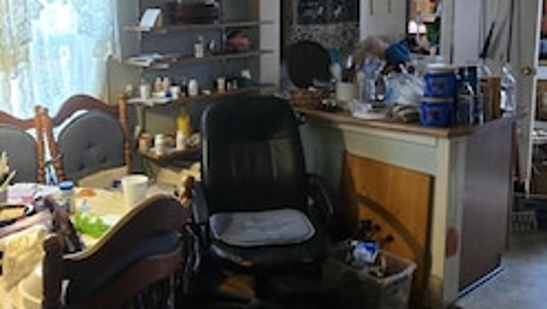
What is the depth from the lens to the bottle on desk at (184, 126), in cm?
309.6
